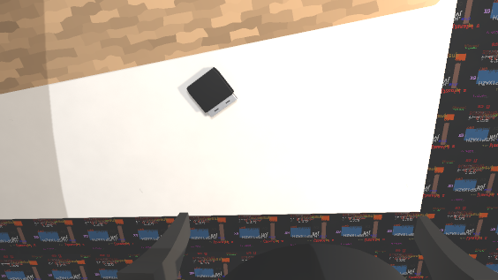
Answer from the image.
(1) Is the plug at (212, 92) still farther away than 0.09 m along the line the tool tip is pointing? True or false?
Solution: true
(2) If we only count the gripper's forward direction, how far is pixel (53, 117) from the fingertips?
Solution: 0.230 m
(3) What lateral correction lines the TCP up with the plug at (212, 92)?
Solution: left: 0.079 m
